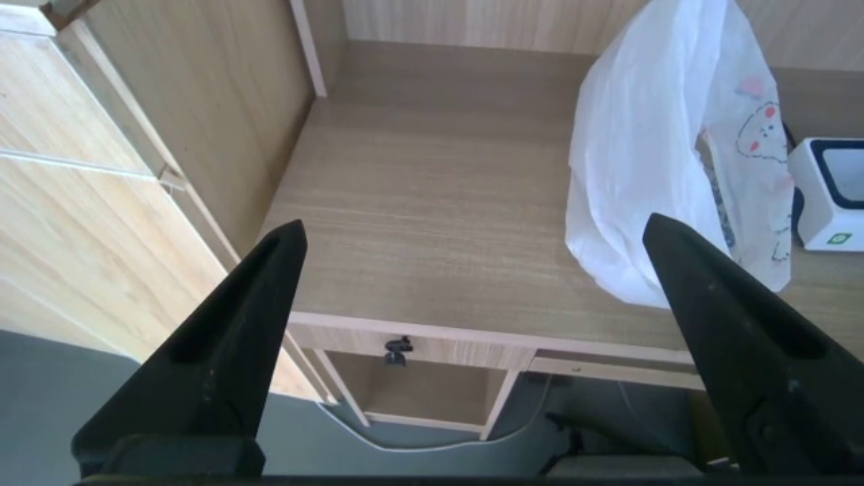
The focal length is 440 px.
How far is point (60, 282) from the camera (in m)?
0.67
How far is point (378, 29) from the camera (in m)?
0.66
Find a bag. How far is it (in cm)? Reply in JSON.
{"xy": [675, 149], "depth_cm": 34.9}
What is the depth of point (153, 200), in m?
0.41
